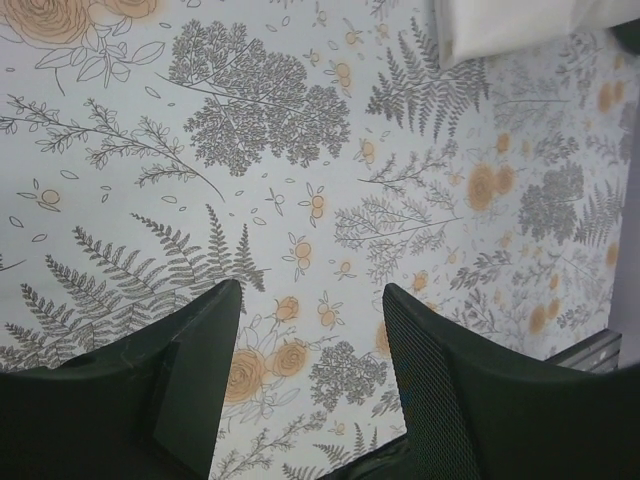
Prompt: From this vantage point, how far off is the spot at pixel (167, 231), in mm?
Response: It's 230 mm away.

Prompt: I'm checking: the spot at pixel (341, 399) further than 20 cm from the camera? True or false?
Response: True

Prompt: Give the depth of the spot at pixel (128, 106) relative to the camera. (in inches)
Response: It's roughly 8.2 in from the lens.

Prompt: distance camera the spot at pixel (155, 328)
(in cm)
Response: Maybe 9.6 cm.

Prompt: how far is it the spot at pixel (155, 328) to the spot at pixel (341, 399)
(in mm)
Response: 262 mm or so.

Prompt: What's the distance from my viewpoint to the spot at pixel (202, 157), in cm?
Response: Looks like 23.5 cm.

